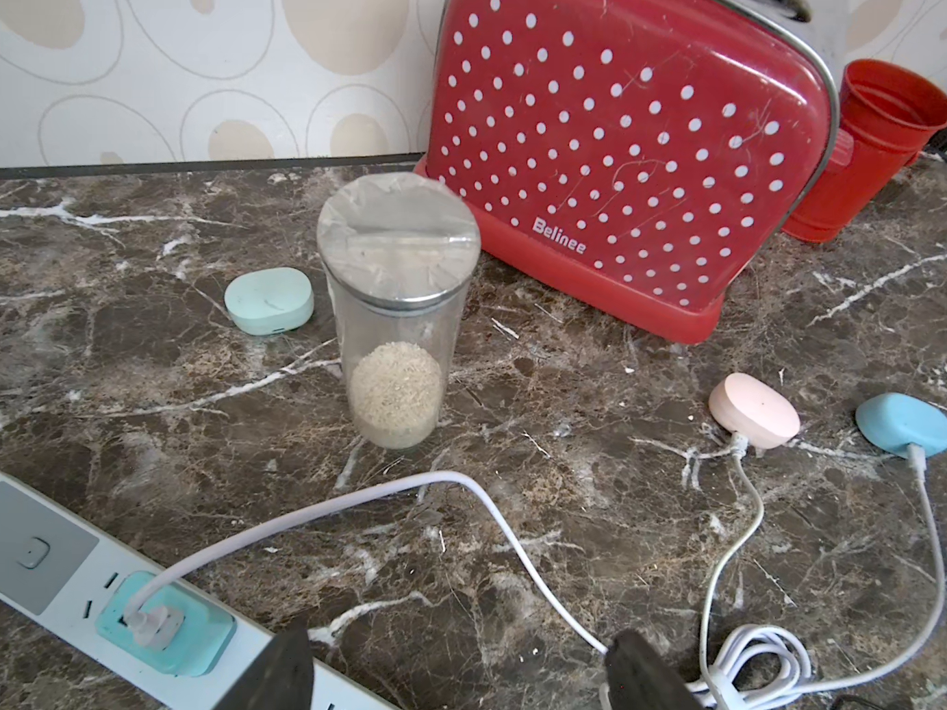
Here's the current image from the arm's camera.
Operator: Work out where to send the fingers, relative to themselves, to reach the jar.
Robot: Move 0.024 m left, 0.028 m up and 0.121 m forward.
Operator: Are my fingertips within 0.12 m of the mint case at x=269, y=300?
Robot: No.
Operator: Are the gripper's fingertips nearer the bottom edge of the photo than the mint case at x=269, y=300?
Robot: Yes.
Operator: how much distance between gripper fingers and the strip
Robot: 0.259 m from the fingertips.
